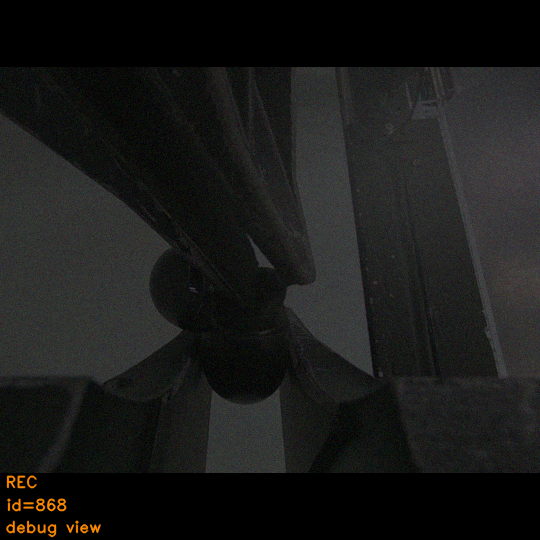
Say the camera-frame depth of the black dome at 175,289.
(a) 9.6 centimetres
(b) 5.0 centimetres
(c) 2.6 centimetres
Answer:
(a) 9.6 centimetres
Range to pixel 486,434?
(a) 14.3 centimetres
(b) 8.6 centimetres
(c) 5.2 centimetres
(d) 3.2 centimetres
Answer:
(d) 3.2 centimetres
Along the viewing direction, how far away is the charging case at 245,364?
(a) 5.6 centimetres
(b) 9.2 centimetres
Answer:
(b) 9.2 centimetres
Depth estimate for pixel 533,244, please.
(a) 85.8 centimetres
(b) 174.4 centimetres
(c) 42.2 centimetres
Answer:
(c) 42.2 centimetres
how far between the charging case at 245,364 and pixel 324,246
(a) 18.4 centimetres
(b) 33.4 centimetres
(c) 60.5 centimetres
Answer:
(b) 33.4 centimetres
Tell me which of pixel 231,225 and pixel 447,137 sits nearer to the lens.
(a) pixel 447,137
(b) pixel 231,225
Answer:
(b) pixel 231,225
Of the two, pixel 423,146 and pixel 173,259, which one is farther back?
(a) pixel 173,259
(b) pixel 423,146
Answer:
(b) pixel 423,146
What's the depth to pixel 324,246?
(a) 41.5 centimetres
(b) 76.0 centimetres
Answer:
(a) 41.5 centimetres
